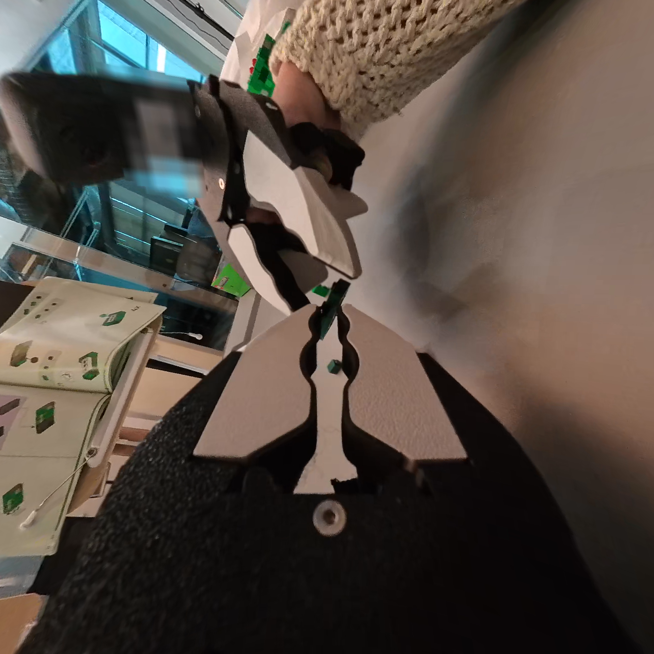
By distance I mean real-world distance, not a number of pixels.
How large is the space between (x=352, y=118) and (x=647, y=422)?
23.0 cm

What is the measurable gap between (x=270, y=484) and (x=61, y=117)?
0.583ft

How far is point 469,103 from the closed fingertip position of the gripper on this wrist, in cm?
20.4

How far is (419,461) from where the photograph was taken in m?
0.063

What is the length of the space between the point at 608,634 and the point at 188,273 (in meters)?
4.057

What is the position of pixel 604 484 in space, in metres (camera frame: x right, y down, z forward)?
(0.093, 0.053, 0.092)

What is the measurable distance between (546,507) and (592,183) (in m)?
0.143

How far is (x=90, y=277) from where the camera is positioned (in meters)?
3.377

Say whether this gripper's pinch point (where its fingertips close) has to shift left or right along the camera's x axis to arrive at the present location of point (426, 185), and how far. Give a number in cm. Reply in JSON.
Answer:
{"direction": "right", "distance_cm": 8.0}

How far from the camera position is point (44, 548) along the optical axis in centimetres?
32.6

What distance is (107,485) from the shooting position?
2.416 m

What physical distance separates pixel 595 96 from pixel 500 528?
198 millimetres

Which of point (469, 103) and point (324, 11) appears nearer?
point (324, 11)

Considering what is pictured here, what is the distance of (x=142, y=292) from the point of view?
0.511m

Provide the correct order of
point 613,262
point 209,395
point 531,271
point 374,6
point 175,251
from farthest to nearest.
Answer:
point 175,251 → point 374,6 → point 531,271 → point 613,262 → point 209,395

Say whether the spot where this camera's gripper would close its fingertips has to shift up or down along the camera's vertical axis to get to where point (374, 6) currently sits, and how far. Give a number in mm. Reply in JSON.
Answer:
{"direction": "up", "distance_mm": 179}

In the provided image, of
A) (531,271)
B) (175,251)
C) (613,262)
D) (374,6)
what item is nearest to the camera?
(613,262)

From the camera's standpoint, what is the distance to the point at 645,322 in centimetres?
9.6

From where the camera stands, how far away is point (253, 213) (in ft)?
0.620

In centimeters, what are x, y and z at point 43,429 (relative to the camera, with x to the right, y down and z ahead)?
(-36.8, 13.3, 35.6)

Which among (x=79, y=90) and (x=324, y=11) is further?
(x=324, y=11)

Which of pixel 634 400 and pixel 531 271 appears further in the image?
pixel 531 271

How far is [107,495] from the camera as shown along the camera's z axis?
2.20 inches

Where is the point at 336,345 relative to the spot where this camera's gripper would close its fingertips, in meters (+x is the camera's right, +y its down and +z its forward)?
(0.009, 0.027, 0.116)

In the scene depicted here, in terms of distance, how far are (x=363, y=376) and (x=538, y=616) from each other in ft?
0.185

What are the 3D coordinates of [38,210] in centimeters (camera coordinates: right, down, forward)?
(-398.2, -160.9, 378.4)

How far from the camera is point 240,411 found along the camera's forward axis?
0.242ft
